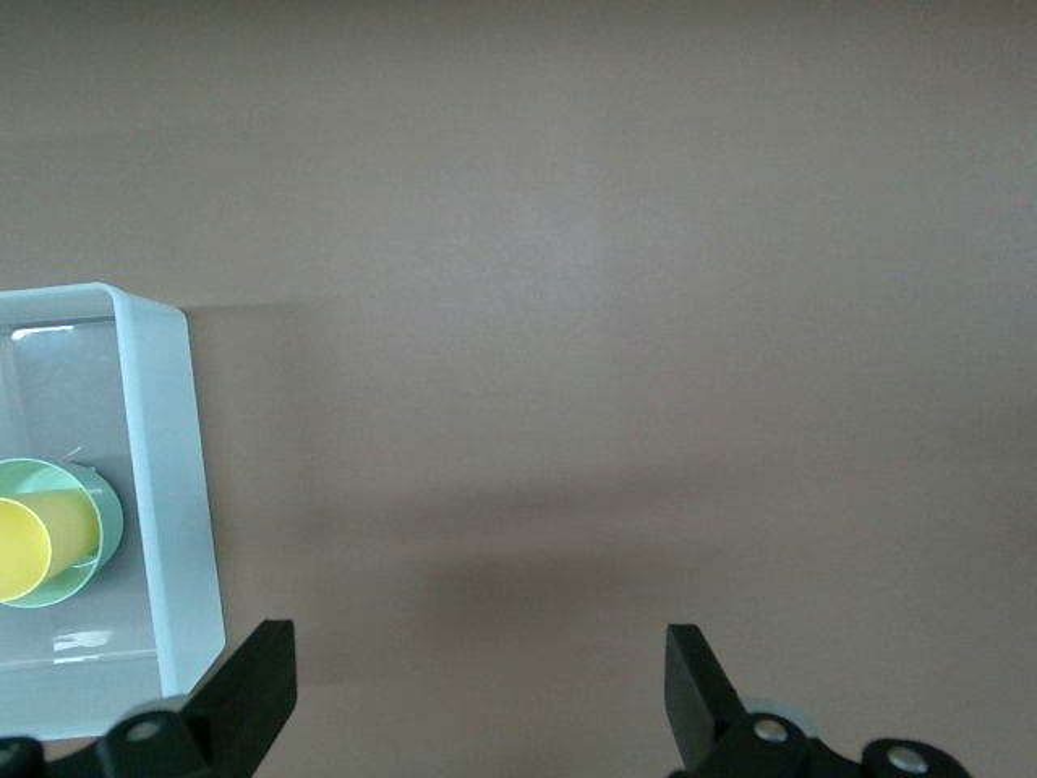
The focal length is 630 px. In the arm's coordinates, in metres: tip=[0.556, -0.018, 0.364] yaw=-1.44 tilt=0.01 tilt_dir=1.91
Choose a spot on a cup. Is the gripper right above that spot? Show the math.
Cup: at (49, 527)
Going straight down, the gripper lands at: (518, 429)
Gap right in the picture ≈ -0.341 m
Gap up in the picture ≈ -0.051 m
Picture right, in the arm's axes = (cos(yaw), sin(yaw)) = (cos(-1.44), sin(-1.44)) = (0.130, -0.991)
Picture up, in the arm's axes = (-sin(yaw), cos(yaw)) = (0.991, 0.130)
Move = gap right * picture right + gap up * picture up = -0.341 * (0.130, -0.991) + (-0.051) * (0.991, 0.130) = (-0.095, 0.331) m
New position = tip + move = (0.556, -0.018) + (-0.095, 0.331) = (0.461, 0.313) m
Distance to move = sqrt((-0.095)^2 + 0.331^2) = 0.344 m
Lined up (within 0.02 m)? 0.344 >= 0.02, so no
